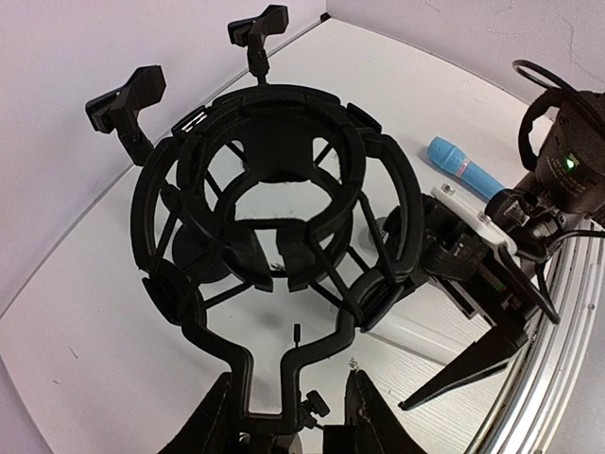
For this image, determine the depth of the cage mount at (284, 151). Answer: 11.4 cm
Estimate the distance between the camera and the spot at (465, 353). Answer: 15.8 cm
the depth at the spot at (409, 80)? Answer: 61.8 cm
Please give distance of the cage mount at (284, 151) from the spot at (486, 287). Answer: 14.5 cm
